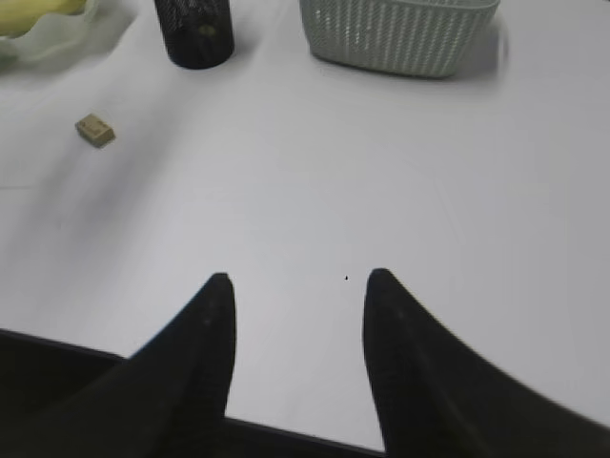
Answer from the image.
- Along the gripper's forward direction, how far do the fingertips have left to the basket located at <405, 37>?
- 37.2 centimeters
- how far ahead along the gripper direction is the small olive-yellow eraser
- 32.6 centimeters
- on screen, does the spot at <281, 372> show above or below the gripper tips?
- below
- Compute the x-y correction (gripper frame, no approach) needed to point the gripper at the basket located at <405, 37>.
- right by 10.5 centimeters, then up by 3.9 centimeters
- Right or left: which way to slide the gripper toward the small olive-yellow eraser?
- left
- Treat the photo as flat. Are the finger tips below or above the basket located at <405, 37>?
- below
